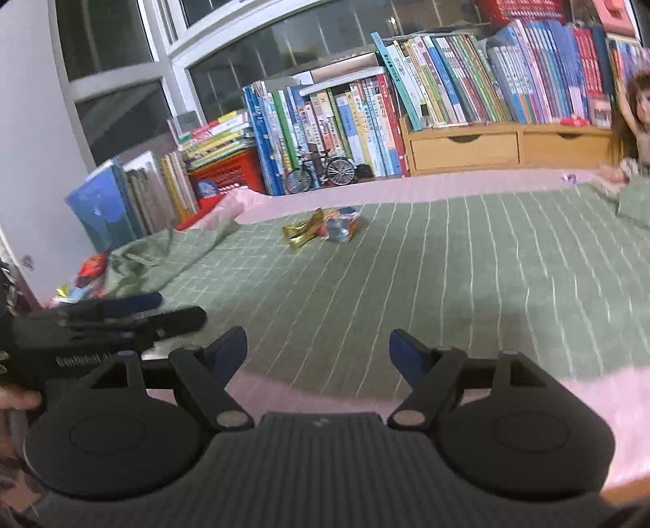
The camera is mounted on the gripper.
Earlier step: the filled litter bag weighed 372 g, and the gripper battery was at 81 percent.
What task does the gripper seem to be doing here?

Clearing wrappers off the bed

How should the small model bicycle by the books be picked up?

Gently, by its frame

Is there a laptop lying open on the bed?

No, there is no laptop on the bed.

Relative to the camera, is the gold wrapper at pixel column 303, row 232 farther off than the bedspread at pixel column 467, row 264?

Yes.

Distance of the crumpled red-and-blue wrapper at pixel column 339, row 228 from the lens?

40.7 cm.

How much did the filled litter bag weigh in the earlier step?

372 g

